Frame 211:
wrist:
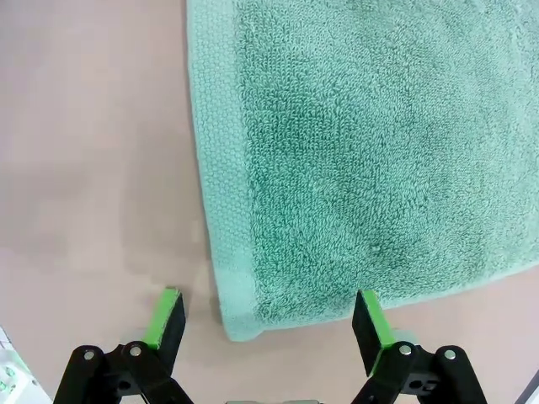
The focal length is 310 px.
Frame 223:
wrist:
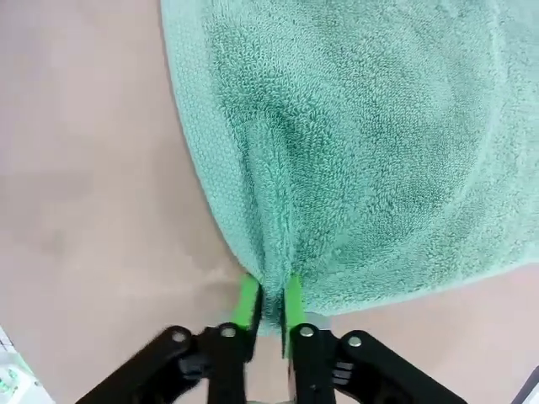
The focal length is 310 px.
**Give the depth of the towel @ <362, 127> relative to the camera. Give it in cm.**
12.4

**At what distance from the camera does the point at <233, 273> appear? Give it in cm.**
14.5

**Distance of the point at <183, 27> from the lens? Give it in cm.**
10.5

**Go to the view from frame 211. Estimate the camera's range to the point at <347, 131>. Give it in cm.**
12.0

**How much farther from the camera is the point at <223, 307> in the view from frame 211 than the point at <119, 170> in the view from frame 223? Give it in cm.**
2.0

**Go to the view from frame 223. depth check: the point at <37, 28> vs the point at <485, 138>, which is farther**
point at <485, 138>

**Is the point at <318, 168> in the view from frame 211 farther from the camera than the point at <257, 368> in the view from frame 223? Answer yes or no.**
No

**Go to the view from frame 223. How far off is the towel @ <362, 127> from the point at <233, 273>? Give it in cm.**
9.0

